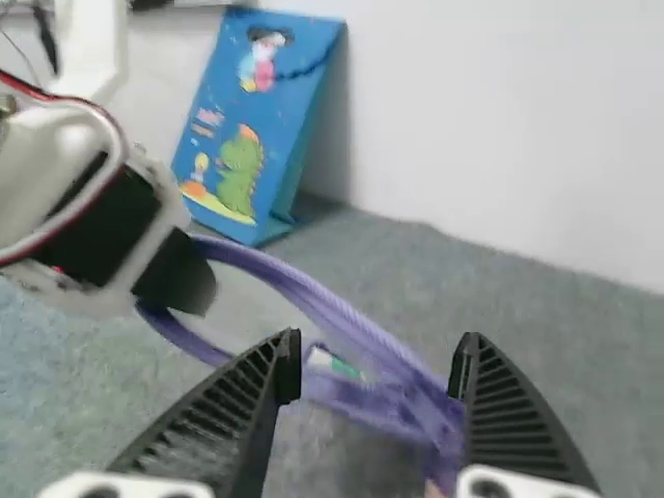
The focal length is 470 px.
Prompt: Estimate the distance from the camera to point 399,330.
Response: Approx. 399 millimeters.

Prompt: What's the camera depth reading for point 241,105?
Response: Approx. 561 millimeters.

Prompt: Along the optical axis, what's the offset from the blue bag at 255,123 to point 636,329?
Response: Approx. -161 millimeters.

